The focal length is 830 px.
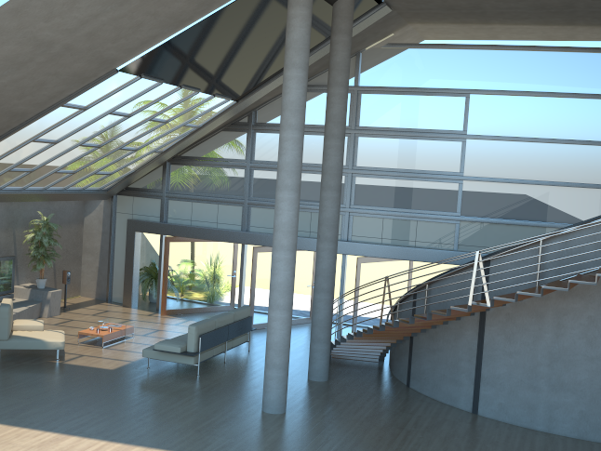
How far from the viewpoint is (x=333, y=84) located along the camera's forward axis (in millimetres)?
14652

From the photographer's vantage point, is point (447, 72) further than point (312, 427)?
Yes

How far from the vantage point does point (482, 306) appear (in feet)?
41.1

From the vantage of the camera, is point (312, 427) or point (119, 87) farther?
point (119, 87)

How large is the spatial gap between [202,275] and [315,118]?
5146 millimetres

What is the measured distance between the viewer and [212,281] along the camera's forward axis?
21.3 metres

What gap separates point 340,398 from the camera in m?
13.9

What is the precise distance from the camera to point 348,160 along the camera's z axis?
1876 cm

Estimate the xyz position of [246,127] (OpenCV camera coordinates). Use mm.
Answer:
(-1300, -2326, 19617)

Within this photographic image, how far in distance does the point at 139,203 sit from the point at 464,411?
10.8 meters

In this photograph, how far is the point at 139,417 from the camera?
12.1 meters

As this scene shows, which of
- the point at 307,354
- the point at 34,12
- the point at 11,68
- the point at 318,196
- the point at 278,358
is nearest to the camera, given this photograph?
the point at 34,12

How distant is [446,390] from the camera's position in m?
14.1

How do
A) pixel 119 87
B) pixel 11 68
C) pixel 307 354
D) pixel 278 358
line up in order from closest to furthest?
pixel 11 68 → pixel 278 358 → pixel 119 87 → pixel 307 354

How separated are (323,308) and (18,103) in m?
6.29

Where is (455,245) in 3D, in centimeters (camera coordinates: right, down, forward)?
(337, 43, 1815)

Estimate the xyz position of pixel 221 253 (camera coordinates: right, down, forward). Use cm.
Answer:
(-205, 73, 2141)

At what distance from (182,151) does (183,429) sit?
9.98m

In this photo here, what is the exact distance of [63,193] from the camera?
19179mm

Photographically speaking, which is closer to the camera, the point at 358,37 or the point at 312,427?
the point at 312,427

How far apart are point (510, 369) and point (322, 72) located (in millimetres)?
8595

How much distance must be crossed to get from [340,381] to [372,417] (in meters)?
2.17

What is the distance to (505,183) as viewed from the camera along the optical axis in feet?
58.7
